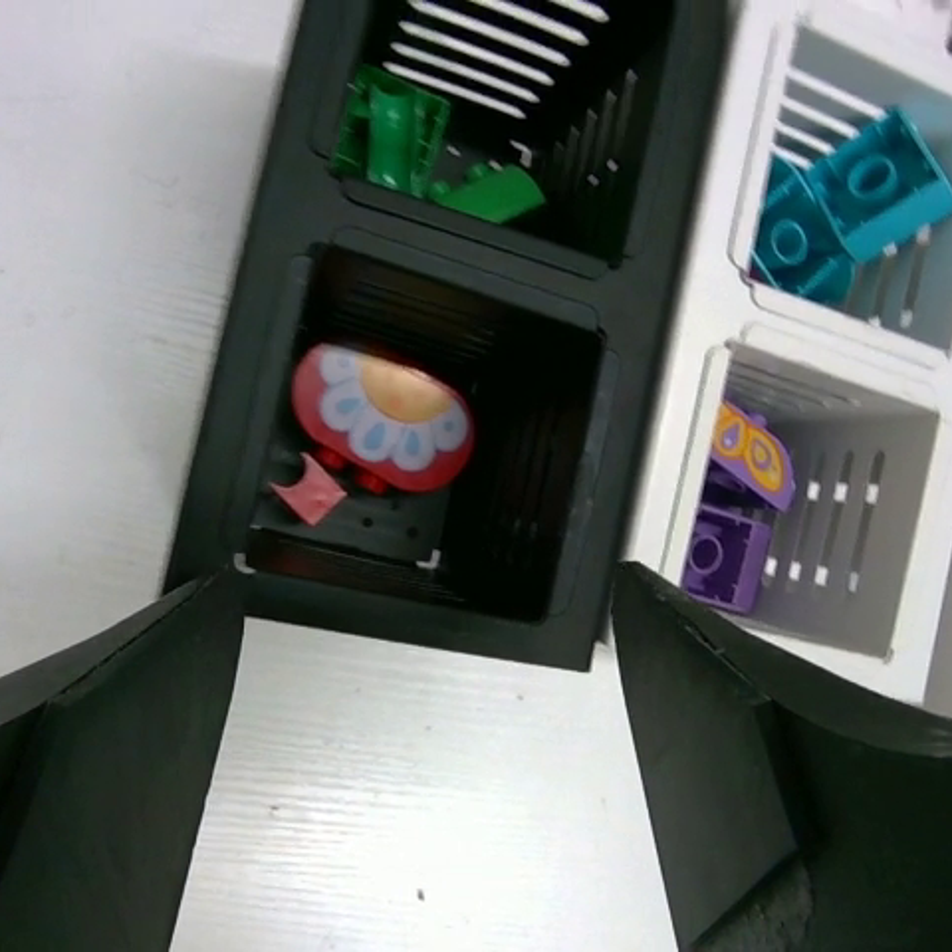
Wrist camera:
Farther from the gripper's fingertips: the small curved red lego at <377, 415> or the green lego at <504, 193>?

The green lego.

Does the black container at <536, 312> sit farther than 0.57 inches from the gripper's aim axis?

Yes.

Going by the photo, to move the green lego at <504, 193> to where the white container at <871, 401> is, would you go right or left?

Right.

